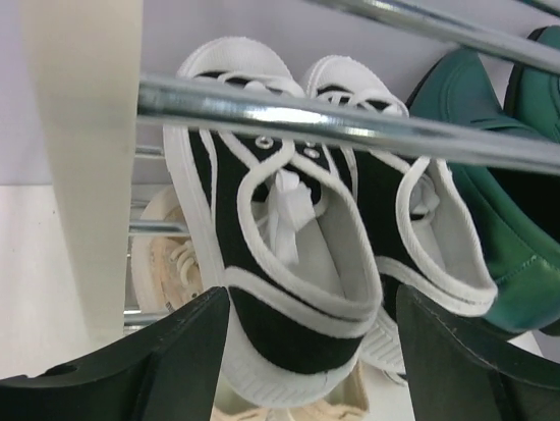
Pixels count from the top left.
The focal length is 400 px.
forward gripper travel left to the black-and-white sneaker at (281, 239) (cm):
3.2
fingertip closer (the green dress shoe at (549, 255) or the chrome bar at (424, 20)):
chrome bar
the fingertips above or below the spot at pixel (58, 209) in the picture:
below
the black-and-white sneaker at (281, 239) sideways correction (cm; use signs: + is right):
-1.3
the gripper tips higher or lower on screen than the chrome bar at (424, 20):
lower
